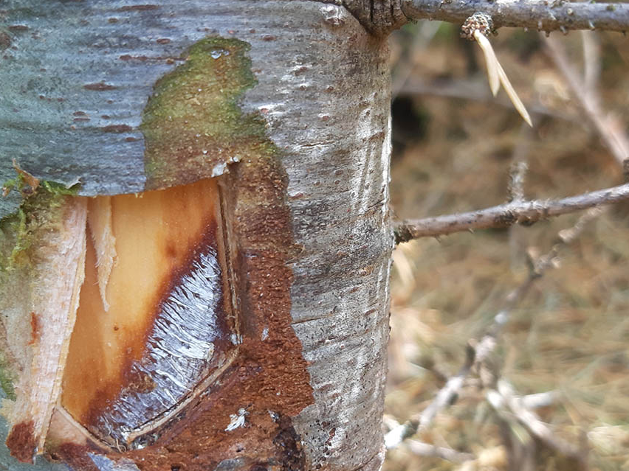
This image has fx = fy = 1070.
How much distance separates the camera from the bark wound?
242 mm
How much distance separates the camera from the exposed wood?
243 mm
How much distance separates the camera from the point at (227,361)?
242 mm
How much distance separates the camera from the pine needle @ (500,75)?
217 mm
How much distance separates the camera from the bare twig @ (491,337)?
368 mm
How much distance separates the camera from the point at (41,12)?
224 mm
